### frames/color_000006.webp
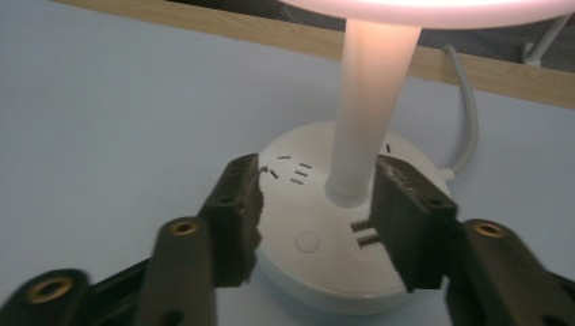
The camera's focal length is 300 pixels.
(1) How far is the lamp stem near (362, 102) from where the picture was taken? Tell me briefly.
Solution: It's about 10.5 cm away.
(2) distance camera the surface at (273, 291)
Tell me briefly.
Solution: Roughly 16.0 cm.
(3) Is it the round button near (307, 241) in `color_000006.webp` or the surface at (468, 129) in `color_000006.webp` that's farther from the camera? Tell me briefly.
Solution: It would be the surface at (468, 129) in `color_000006.webp`.
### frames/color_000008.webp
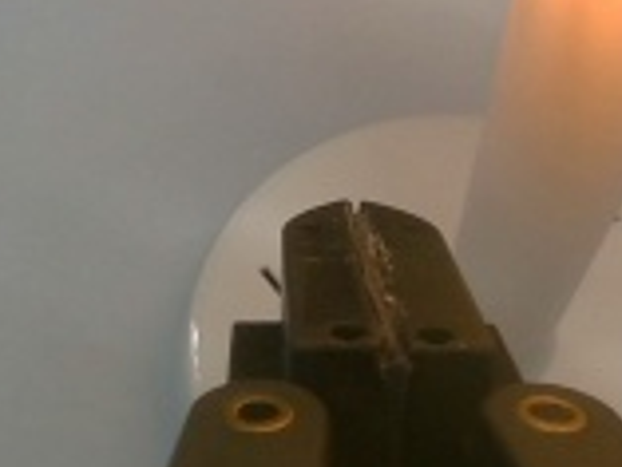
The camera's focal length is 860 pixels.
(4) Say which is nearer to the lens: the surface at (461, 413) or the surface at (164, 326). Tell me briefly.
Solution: It looks like the surface at (461, 413) is nearer.
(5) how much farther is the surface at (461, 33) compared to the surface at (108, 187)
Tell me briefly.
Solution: Looks like 3.9 cm.
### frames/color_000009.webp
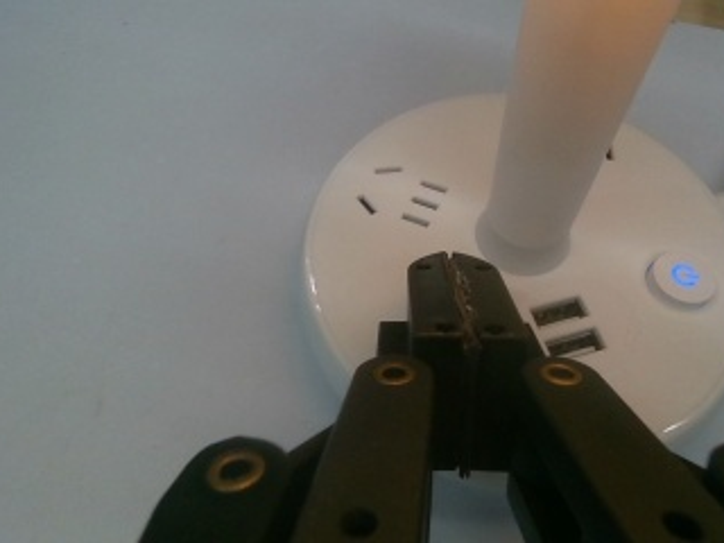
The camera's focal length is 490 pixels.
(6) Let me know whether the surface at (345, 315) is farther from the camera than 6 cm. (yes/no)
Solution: Yes.
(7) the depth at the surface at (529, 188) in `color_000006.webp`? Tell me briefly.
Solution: That's 20.0 cm.
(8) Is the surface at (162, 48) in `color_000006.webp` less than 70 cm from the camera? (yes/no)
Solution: Yes.
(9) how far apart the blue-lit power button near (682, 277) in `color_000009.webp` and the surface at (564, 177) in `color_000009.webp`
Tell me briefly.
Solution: They're about 4.8 cm apart.
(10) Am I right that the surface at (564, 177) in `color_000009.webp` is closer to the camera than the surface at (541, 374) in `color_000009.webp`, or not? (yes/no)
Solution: No.
